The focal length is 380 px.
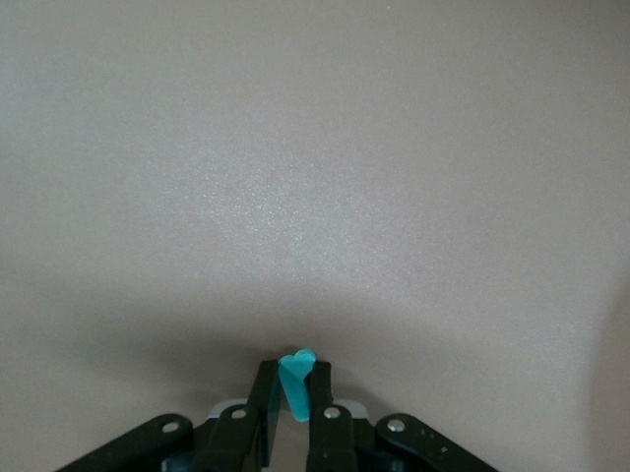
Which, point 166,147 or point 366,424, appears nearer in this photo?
point 366,424

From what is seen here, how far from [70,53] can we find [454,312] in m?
0.20

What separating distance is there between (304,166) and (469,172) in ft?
0.25

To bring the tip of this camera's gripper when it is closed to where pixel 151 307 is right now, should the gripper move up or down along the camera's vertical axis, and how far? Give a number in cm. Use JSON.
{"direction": "up", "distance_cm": 3.4}

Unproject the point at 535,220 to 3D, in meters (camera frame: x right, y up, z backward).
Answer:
(0.099, 0.009, -0.173)

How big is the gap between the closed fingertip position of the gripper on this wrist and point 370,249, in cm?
6.7

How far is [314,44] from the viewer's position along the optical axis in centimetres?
17.4

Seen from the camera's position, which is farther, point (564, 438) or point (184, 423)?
point (564, 438)

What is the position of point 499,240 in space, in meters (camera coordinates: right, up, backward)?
(0.082, 0.000, -0.171)

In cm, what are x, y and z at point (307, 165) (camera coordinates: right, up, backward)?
(-0.5, 3.3, -16.9)

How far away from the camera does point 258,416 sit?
119 mm

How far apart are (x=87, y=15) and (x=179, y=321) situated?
0.14m

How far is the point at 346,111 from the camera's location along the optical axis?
0.564 feet

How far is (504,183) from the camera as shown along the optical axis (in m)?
0.17

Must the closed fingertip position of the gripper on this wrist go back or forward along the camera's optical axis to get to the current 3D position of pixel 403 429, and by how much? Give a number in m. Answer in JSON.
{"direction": "back", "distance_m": 0.057}

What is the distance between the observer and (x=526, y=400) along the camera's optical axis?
16.6 cm

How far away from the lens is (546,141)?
0.18m

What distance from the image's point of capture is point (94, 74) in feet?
0.54

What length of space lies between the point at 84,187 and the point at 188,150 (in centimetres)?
4.6

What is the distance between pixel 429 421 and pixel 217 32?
19.6 centimetres

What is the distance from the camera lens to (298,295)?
0.16 meters

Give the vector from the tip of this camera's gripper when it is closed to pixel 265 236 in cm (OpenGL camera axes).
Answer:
(-1.2, 6.4, 0.0)

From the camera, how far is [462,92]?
6.95 inches

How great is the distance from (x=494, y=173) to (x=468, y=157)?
1.4 cm

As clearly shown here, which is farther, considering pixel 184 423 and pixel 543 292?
pixel 543 292
